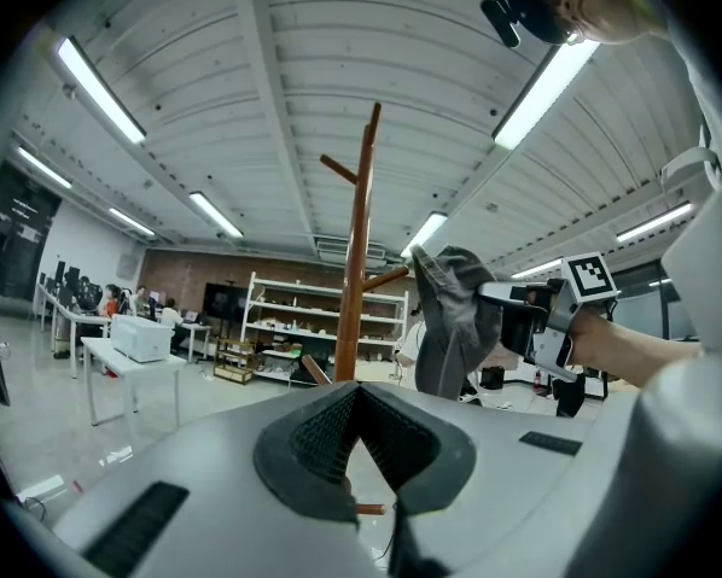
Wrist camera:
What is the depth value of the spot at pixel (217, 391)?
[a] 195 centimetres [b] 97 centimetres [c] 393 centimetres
[a] 195 centimetres
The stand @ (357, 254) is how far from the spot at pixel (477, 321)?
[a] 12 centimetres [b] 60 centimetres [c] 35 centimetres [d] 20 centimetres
[d] 20 centimetres
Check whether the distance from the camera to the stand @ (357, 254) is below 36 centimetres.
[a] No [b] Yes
[b] Yes
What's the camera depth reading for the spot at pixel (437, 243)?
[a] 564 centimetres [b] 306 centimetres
[b] 306 centimetres
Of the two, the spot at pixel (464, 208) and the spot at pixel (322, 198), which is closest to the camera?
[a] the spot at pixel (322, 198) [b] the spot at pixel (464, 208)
[b] the spot at pixel (464, 208)
